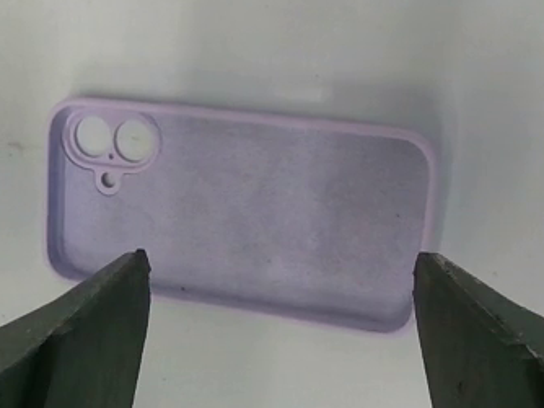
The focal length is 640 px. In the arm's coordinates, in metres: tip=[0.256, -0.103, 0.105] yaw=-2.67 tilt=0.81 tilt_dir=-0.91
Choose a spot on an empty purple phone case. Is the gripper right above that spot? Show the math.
Empty purple phone case: pixel (248, 214)
Where the gripper would land: (331, 217)
Error right in the picture ≈ -0.031 m
Error up in the picture ≈ 0.000 m
Picture right, in the arm's axes = (cos(yaw), sin(yaw)) = (cos(-2.67), sin(-2.67)) = (-0.891, -0.454)
Picture up, in the arm's axes = (-sin(yaw), cos(yaw)) = (0.454, -0.891)
Move = error right × picture right + error up × picture up = -0.031 × (-0.891, -0.454) + 0.000 × (0.454, -0.891) = (0.028, 0.014) m
Target = tip + move = (0.256, -0.103) + (0.028, 0.014) = (0.284, -0.089) m
Distance to move = √(0.028² + 0.014²) = 0.031 m
Lined up (within 0.02 m)? 0.031 ≥ 0.02, so no
